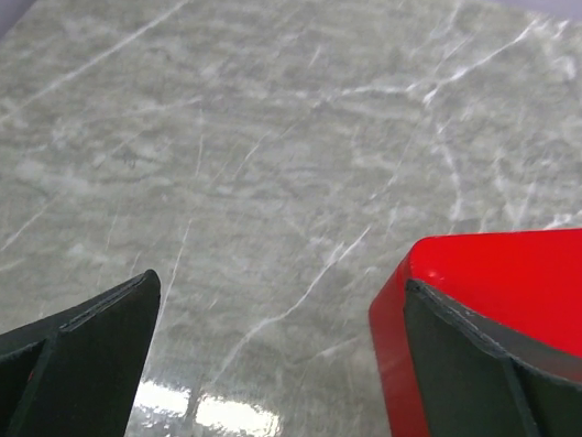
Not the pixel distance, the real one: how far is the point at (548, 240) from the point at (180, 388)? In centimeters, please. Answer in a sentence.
The Euclidean distance from the point at (548, 240) to the point at (180, 388) measures 18.4cm.

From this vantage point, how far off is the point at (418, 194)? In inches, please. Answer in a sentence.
The estimated depth of the point at (418, 194) from the camera is 11.2in.

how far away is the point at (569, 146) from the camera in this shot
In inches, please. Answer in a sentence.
In camera coordinates, the point at (569, 146) has a depth of 12.6in.

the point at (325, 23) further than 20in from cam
no

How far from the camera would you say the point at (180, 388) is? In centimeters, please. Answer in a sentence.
Along the camera's viewing axis, the point at (180, 388) is 20.8cm out.

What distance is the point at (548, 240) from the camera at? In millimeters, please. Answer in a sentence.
The camera sees the point at (548, 240) at a depth of 187mm.

